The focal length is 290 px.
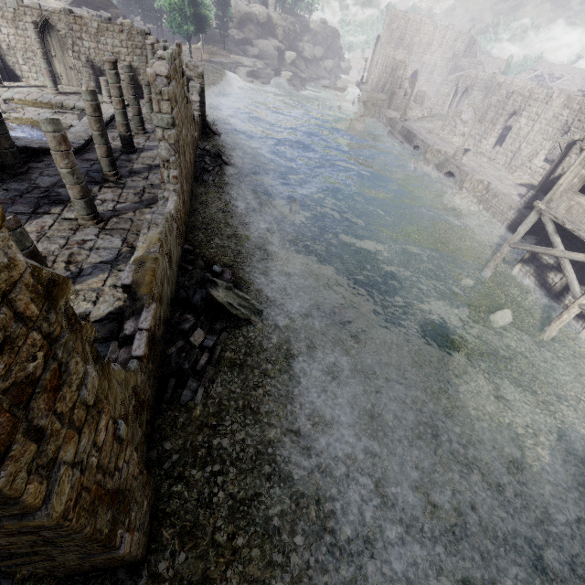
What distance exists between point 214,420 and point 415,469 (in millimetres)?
6239

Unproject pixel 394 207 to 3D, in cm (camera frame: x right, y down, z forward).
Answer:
(822, -682, 2359)

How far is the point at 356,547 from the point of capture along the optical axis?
7.11 metres

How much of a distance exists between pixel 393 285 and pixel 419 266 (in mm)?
3086

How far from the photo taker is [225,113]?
3494cm

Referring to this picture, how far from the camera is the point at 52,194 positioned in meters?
11.5

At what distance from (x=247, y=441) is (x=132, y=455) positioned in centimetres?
378

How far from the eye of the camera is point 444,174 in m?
29.7

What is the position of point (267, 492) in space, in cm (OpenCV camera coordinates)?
(-63, 500, 732)

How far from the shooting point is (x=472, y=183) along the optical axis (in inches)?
1046

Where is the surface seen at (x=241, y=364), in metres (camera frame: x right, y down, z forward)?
(-1.72, 2.44, 9.93)

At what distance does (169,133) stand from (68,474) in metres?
11.1

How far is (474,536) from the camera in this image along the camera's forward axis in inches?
310

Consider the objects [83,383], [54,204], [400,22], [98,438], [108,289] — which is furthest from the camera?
[400,22]

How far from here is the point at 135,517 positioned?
501cm

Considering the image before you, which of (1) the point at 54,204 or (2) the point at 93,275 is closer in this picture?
(2) the point at 93,275

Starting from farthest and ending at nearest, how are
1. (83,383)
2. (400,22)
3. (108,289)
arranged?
(400,22) > (108,289) > (83,383)

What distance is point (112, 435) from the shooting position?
3.92m

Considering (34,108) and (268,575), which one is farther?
(34,108)

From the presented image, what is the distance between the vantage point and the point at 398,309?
1457 centimetres

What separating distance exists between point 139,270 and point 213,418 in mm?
4497

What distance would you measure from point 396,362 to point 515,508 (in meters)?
5.36

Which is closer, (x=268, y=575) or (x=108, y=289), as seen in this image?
(x=268, y=575)
